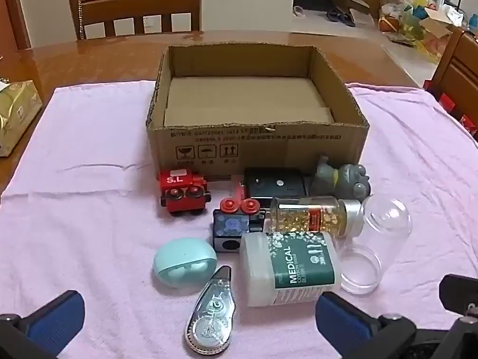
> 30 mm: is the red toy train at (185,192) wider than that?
Yes.
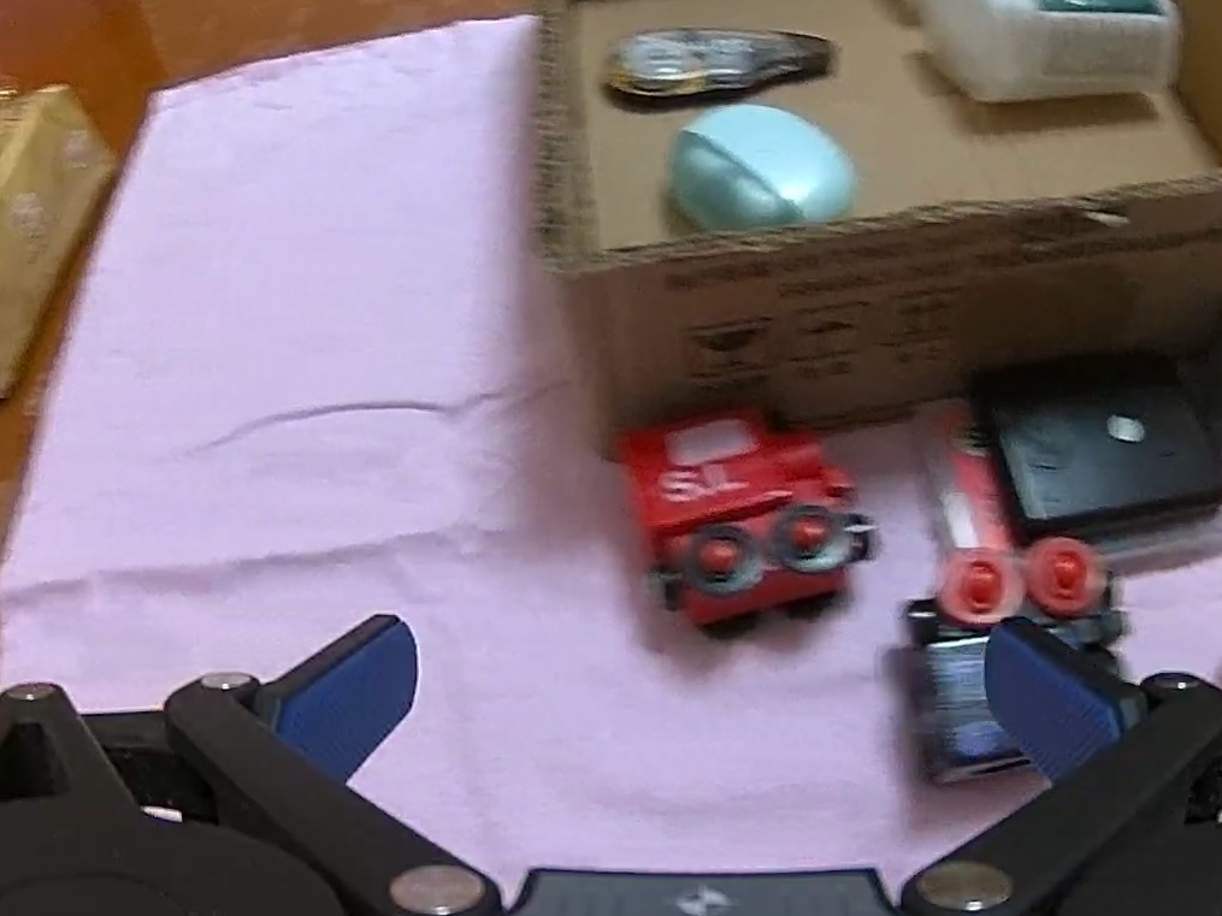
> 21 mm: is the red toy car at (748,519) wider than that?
Yes.
